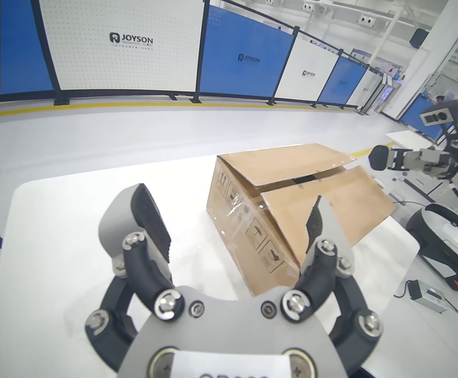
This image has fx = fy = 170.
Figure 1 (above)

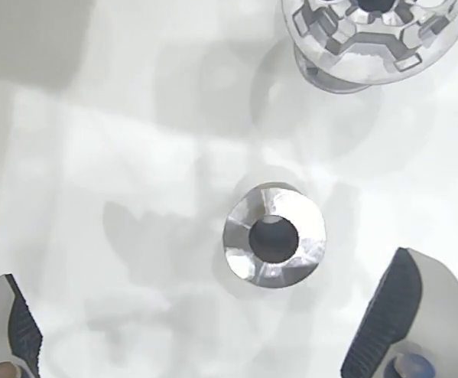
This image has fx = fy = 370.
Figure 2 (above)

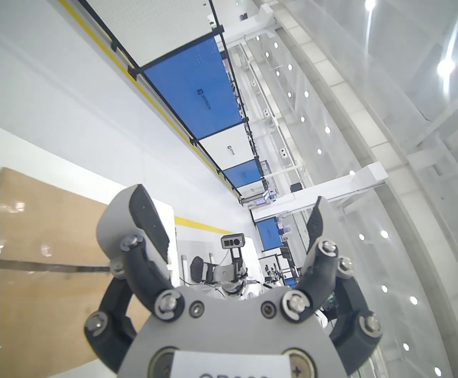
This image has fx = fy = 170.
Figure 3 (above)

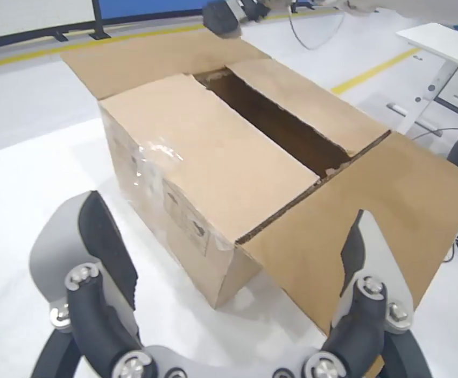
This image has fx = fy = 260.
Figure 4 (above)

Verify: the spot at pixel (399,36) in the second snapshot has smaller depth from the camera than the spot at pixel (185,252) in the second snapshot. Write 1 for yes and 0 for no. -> 1
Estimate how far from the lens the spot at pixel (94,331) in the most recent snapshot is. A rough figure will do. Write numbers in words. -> Six centimetres
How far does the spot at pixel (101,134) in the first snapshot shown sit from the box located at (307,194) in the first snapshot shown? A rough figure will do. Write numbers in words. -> One hundred eighty-three centimetres
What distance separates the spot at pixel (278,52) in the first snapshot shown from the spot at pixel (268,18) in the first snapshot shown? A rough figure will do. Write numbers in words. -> Forty-eight centimetres
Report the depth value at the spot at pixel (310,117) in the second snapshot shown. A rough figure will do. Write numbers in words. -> Seventeen centimetres
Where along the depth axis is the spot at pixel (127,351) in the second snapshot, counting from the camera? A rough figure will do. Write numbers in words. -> Nineteen centimetres
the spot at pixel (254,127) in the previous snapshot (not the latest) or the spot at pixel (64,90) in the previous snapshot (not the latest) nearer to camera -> The spot at pixel (64,90) in the previous snapshot (not the latest)
